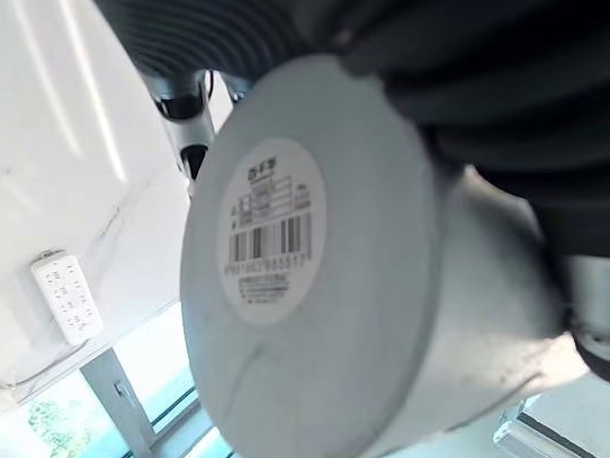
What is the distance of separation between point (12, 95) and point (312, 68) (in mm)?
624

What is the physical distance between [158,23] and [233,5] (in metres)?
0.02

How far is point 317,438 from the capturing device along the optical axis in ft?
0.22

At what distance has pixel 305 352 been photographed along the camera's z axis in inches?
2.81

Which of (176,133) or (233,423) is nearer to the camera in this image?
(233,423)

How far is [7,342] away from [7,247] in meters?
0.19

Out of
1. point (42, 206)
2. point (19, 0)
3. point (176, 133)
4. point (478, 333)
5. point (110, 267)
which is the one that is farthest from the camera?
point (110, 267)

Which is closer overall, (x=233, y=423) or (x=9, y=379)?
(x=233, y=423)

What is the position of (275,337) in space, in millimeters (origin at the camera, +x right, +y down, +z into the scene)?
(-7, 25, 78)

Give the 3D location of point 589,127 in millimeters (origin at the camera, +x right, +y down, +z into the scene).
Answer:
(39, -14, 46)

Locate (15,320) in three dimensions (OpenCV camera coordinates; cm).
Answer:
(-51.1, 16.1, 61.1)

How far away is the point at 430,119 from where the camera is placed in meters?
0.06

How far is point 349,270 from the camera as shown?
0.215 feet

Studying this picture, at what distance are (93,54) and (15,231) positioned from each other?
315mm

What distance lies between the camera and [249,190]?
8.9 centimetres

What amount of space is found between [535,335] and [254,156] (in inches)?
2.95

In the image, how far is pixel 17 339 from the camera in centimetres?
63.0

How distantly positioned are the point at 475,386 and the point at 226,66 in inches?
3.75

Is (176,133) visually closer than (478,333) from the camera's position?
No

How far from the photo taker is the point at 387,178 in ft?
0.20

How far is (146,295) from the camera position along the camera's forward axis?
82.9 cm

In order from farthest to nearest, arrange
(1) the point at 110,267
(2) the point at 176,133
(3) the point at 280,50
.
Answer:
(1) the point at 110,267 > (2) the point at 176,133 > (3) the point at 280,50

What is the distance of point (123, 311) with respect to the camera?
79.4cm
